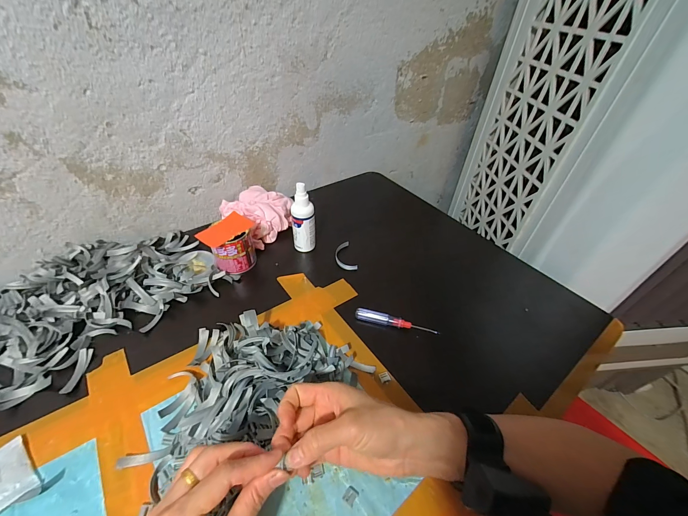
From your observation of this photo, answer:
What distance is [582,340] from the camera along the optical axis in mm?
484

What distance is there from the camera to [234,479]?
21.3 cm

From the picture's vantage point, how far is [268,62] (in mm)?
489

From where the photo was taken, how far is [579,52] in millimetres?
509

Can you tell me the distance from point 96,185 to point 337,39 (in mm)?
477

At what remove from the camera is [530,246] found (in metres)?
0.651

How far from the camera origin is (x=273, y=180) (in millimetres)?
625

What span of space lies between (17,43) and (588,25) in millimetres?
809

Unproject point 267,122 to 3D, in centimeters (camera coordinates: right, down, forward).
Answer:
(-14.3, -25.5, 54.7)

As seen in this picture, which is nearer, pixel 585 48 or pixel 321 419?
pixel 321 419

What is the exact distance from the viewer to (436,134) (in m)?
0.867

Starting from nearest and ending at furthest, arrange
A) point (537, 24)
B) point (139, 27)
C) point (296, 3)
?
point (139, 27) < point (296, 3) < point (537, 24)

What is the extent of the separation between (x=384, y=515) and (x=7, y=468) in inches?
14.51

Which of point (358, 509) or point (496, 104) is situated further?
point (496, 104)

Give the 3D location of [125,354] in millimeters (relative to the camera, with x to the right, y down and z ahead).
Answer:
(-286, 127, 381)

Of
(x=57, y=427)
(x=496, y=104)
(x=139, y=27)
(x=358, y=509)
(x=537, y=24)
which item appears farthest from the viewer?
(x=496, y=104)

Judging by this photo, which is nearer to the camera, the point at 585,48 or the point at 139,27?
the point at 139,27

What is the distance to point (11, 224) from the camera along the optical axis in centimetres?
41.1

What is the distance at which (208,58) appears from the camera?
1.439ft

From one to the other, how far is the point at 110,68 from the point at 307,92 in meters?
0.304

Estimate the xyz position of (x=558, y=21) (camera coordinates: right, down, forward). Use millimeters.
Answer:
(407, -447, 551)

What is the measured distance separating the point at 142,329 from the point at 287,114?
1.451 feet

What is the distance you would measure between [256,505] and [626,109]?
2.186 ft
